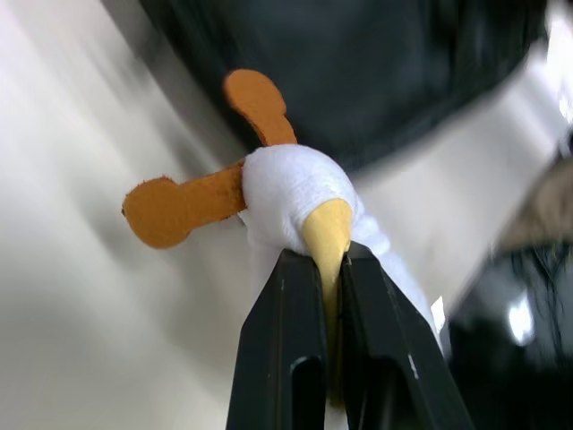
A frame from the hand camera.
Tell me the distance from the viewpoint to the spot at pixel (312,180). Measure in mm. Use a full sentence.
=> In camera coordinates, the spot at pixel (312,180) has a depth of 83 mm.
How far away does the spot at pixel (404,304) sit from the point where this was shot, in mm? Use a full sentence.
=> The spot at pixel (404,304) has a depth from the camera of 67 mm.
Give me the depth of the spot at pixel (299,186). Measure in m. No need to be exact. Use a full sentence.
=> The spot at pixel (299,186) sits 0.08 m from the camera.
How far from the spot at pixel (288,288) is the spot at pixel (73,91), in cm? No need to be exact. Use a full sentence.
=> The actual distance between the spot at pixel (73,91) and the spot at pixel (288,288) is close to 15 cm.
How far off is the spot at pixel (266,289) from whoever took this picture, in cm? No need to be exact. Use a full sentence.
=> Relative to the camera, the spot at pixel (266,289) sits at a depth of 7 cm.
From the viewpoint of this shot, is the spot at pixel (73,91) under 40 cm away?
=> yes
